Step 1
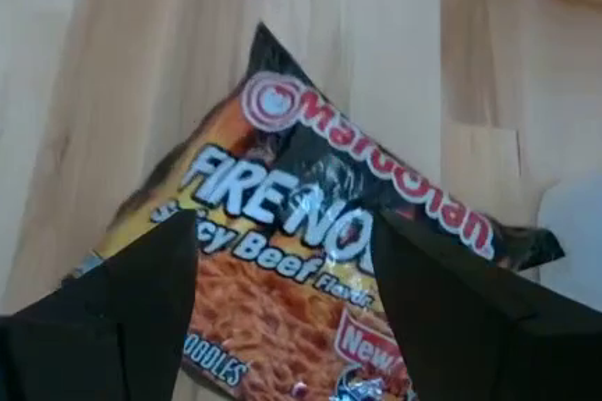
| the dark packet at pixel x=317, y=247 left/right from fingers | Right: 1.2cm |
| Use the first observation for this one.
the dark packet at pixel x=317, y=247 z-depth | 14.1cm |
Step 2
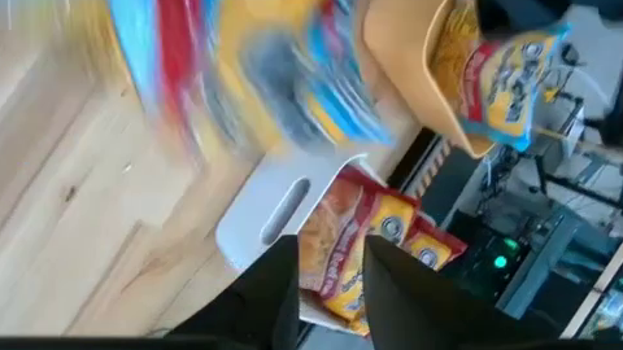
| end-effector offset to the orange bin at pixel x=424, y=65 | Right: 8.9cm, up: 2.7cm and forward: 23.6cm |
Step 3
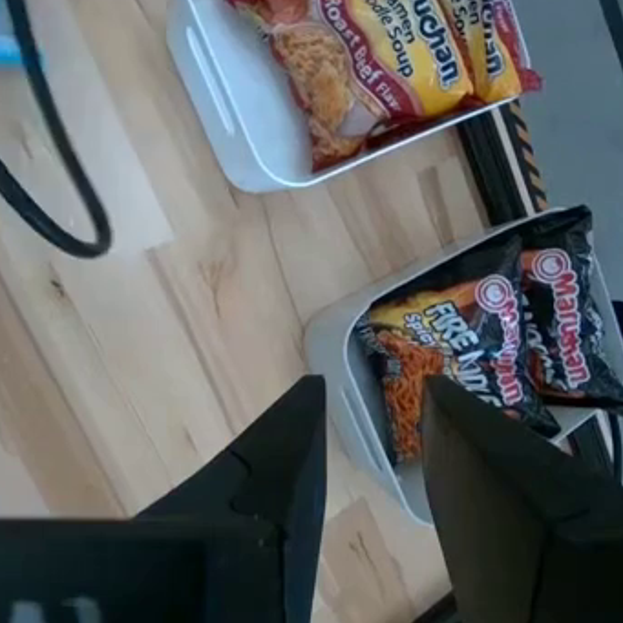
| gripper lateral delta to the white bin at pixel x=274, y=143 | Left: 4.0cm |
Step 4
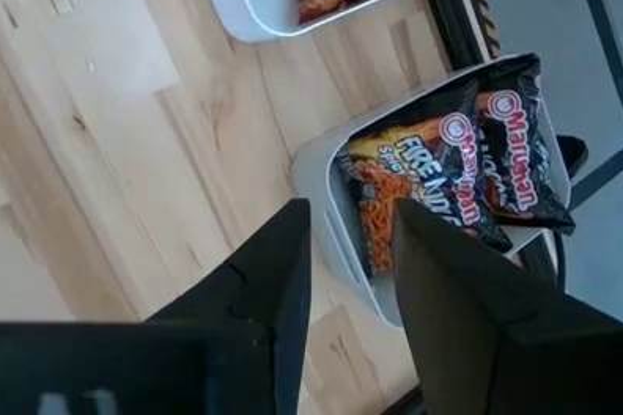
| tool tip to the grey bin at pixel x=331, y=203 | 22.0cm |
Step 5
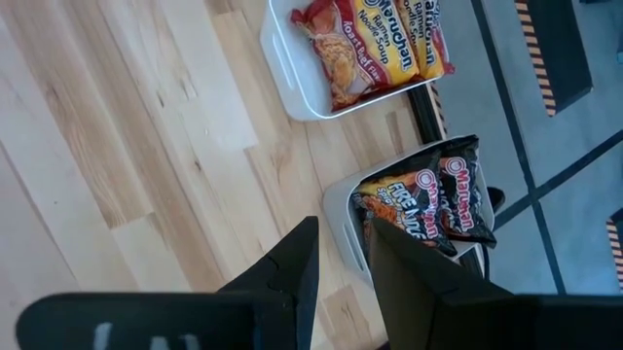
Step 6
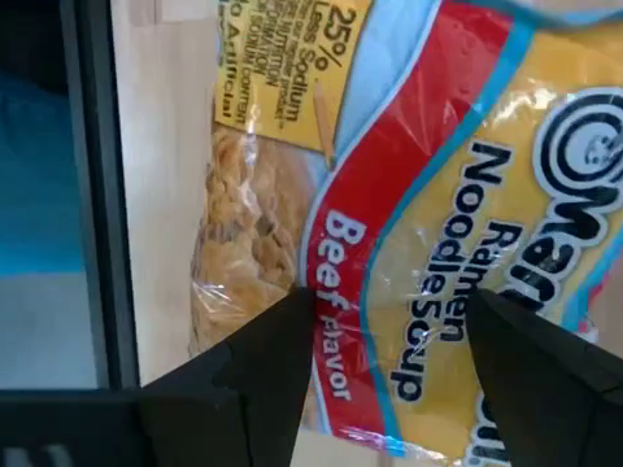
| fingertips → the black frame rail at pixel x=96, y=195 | 13.2cm |
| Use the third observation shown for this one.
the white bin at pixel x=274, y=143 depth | 38.2cm |
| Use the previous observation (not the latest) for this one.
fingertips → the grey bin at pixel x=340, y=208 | 24.2cm |
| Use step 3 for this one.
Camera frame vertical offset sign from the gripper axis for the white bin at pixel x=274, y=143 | Up |
